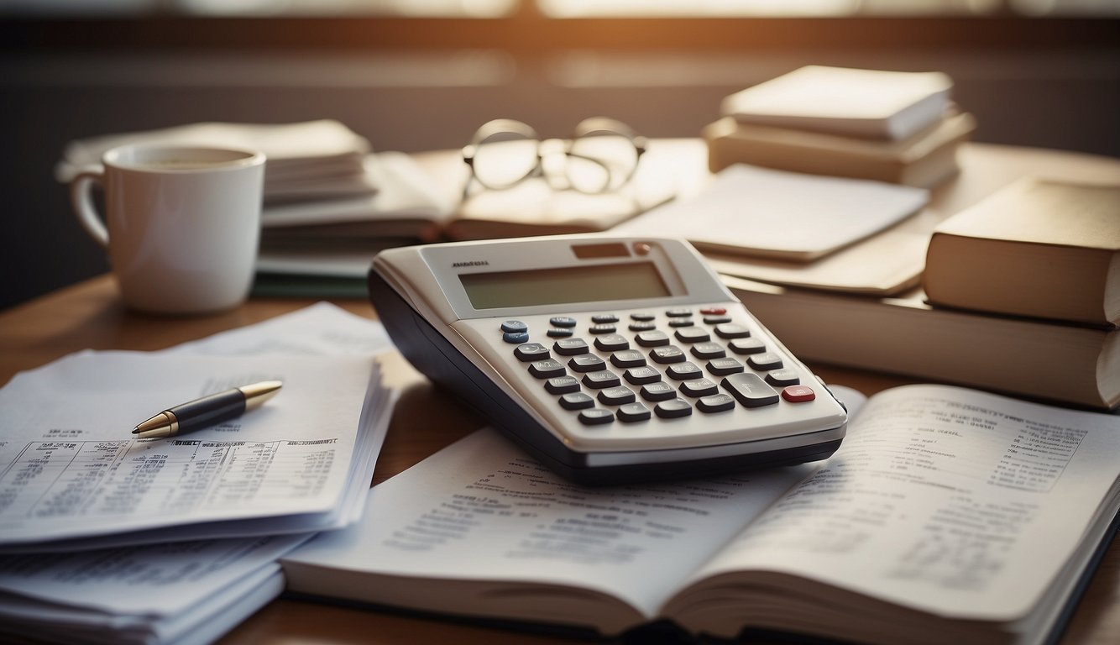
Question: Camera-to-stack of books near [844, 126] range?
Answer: about 1.024 m

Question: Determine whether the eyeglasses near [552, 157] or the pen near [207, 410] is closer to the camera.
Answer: the pen

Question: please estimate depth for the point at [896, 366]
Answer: about 0.755 m

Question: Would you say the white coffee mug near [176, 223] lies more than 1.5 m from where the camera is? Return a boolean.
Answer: false

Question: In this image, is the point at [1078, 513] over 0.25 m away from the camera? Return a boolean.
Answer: true

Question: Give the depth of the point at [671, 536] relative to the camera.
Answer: about 0.588 m

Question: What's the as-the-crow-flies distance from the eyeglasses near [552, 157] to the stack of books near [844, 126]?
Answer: about 0.200 m

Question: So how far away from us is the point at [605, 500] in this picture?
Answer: about 0.613 m

